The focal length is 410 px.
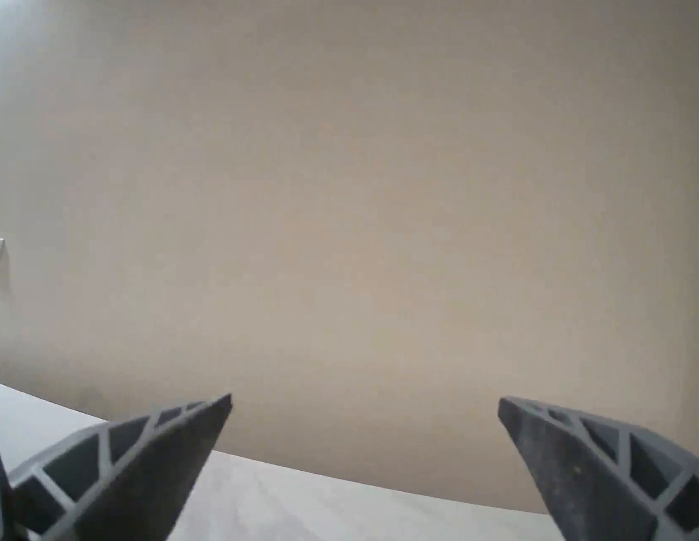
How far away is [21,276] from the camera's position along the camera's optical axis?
1.220m

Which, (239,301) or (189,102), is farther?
(189,102)

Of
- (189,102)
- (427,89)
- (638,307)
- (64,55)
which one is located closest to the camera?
(638,307)

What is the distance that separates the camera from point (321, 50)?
1.141 metres

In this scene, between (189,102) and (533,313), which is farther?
(189,102)

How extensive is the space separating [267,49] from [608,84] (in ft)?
3.123

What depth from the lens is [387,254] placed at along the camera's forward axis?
3.355 feet

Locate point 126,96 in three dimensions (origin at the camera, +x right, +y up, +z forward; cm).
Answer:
(-70.9, 55.6, 124.9)

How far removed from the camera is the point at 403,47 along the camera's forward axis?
1.095 m

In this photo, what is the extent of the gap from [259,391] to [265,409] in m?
0.049

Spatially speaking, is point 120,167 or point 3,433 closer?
point 3,433

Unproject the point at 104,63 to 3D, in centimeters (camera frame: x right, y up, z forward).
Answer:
(-83.1, 70.3, 129.3)

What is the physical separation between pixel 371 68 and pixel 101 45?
3.184 ft

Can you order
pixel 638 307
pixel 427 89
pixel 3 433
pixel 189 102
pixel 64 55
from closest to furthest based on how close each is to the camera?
pixel 3 433 < pixel 638 307 < pixel 427 89 < pixel 189 102 < pixel 64 55

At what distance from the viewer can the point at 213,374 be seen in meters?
1.054

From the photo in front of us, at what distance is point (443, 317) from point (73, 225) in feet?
3.717

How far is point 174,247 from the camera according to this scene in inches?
44.54

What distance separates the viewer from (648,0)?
3.228ft

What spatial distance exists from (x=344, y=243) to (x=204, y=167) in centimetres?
46.6

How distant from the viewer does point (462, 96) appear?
1.045 meters

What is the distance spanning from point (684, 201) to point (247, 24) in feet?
4.348

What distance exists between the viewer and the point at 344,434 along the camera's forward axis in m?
0.973

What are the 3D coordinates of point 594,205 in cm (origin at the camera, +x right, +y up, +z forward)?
(60.0, 16.4, 94.7)
